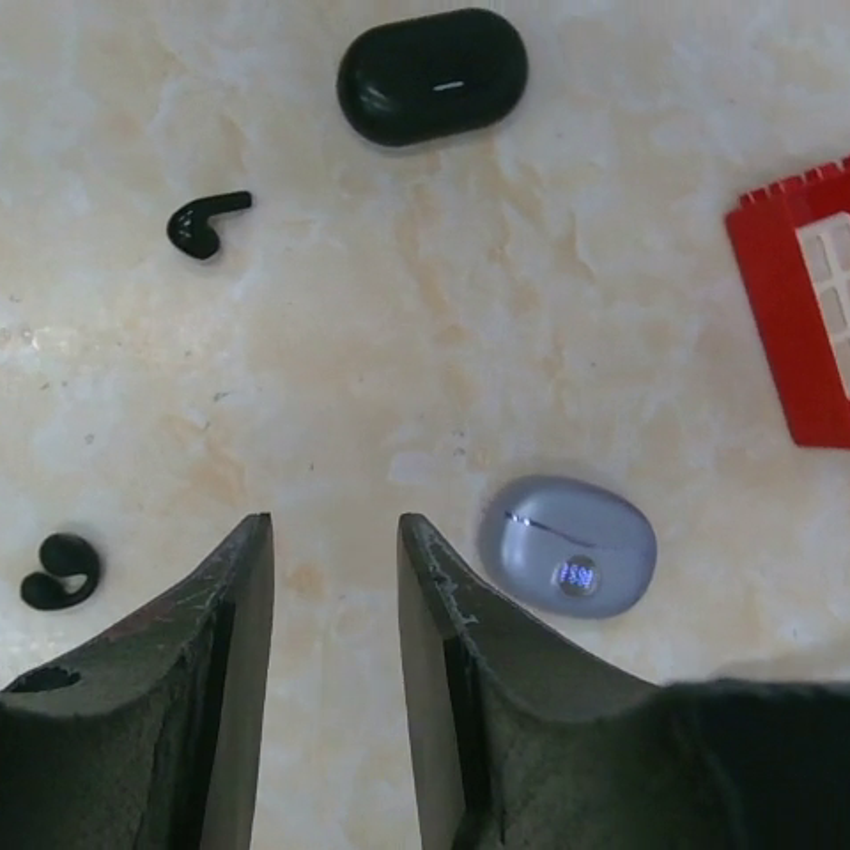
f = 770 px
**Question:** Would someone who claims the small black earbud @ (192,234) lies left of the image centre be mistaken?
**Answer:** no

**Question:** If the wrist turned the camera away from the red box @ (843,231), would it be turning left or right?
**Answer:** left

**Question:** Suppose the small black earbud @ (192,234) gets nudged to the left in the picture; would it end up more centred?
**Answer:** no

